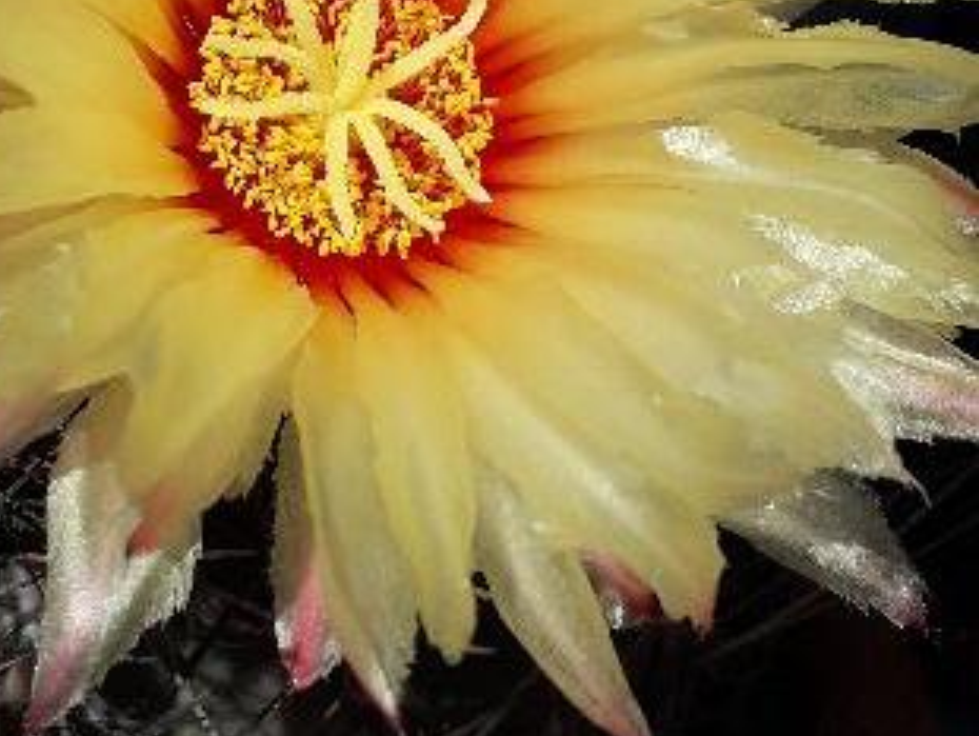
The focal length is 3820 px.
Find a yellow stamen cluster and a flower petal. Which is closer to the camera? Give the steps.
Yellow stamen cluster: pixel (345, 99), depth ≈ 22.1 cm
Flower petal: pixel (96, 573), depth ≈ 19.0 cm
Comparison: 19.0 < 22.1
Closer: flower petal
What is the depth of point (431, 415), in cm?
19.7
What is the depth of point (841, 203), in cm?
20.2
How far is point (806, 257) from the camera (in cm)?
20.3
